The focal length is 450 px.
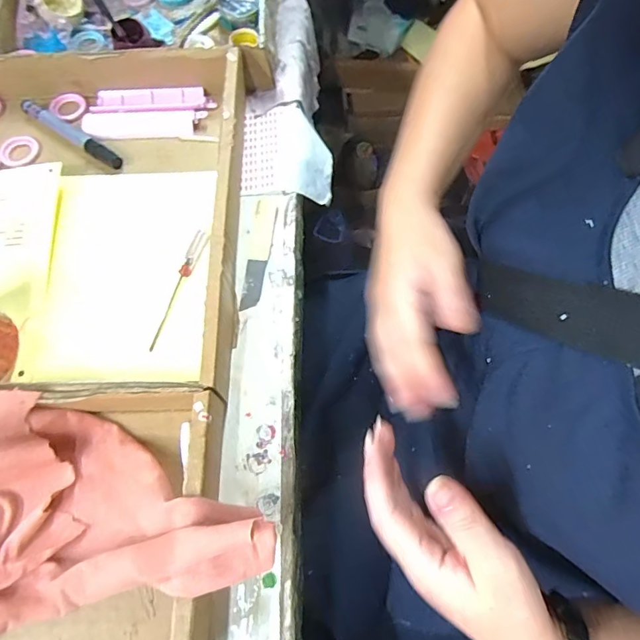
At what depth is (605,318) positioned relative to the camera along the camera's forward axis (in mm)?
207

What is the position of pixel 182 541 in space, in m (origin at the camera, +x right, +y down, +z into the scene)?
(-0.083, 0.133, 0.271)

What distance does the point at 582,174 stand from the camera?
0.696 feet

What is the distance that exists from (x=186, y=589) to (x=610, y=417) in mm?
247

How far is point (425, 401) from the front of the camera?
1.000ft

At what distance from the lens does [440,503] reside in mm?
234

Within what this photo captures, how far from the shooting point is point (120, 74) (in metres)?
0.461

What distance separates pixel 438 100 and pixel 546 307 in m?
0.198

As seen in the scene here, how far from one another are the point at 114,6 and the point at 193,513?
56.9cm

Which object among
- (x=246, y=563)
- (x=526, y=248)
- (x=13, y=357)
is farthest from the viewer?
(x=13, y=357)

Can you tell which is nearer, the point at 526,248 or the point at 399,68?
the point at 526,248

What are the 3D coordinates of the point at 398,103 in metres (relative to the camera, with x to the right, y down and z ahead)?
(0.146, -0.403, 0.838)

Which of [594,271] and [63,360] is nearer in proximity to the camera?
[594,271]

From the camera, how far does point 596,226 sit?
20.7 cm

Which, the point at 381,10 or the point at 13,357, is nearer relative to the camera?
the point at 13,357

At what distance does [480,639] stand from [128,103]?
53.3cm

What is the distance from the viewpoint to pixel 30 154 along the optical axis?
17.86 inches

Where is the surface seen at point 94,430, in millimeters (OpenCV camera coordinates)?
(-175, 86, 351)

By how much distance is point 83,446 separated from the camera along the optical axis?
0.349 meters

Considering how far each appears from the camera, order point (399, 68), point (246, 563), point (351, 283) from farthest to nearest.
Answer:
1. point (399, 68)
2. point (351, 283)
3. point (246, 563)

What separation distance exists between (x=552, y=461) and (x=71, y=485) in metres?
0.325

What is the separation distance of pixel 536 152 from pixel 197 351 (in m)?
0.284

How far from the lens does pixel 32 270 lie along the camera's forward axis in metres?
0.404
